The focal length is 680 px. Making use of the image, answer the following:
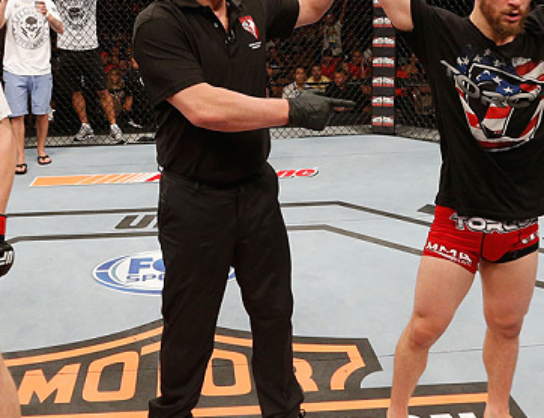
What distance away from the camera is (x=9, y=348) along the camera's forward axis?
2.86m

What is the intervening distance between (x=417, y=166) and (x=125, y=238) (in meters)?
2.71

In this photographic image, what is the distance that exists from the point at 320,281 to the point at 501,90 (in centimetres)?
176

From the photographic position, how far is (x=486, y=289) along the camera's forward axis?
2.17 metres

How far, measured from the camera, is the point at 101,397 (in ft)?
8.27

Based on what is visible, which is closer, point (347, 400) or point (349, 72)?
point (347, 400)

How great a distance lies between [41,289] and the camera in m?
3.43

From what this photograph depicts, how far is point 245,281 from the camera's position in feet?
7.12

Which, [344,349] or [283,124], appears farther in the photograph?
[344,349]

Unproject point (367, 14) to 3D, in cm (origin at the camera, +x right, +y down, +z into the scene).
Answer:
(142, -290, 1002)

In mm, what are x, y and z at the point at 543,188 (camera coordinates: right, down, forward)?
(789, -62, 2030)

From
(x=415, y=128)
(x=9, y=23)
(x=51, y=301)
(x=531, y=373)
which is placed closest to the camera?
(x=531, y=373)

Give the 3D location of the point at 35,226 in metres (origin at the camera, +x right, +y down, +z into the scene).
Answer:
(-1.53, 0.11, 4.35)

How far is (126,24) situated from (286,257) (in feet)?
27.9

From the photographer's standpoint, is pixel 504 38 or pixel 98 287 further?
pixel 98 287

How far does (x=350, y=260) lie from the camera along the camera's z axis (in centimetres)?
375

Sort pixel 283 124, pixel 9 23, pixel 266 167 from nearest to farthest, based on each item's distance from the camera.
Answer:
pixel 283 124 → pixel 266 167 → pixel 9 23

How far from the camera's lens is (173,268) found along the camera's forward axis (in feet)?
6.80

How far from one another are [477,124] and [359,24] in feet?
29.4

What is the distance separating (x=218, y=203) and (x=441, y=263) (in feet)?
2.25

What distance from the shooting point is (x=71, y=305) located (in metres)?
3.24

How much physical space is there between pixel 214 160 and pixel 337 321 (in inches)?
53.0

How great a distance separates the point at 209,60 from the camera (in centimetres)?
195
